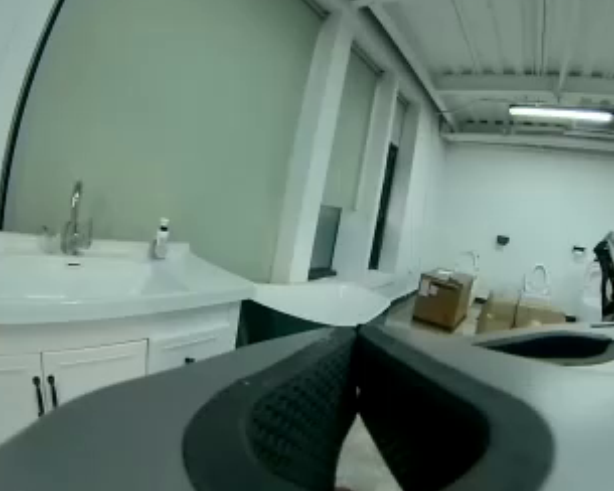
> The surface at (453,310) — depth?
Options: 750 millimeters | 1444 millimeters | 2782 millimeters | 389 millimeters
2782 millimeters
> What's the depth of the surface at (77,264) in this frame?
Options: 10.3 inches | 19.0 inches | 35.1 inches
35.1 inches
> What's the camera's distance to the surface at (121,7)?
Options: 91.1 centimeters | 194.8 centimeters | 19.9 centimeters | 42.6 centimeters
91.1 centimeters
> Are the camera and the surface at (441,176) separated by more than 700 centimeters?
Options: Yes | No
No
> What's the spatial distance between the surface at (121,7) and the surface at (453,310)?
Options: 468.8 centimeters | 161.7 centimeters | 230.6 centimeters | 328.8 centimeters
328.8 centimeters
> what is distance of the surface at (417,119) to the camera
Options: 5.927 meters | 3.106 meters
3.106 meters
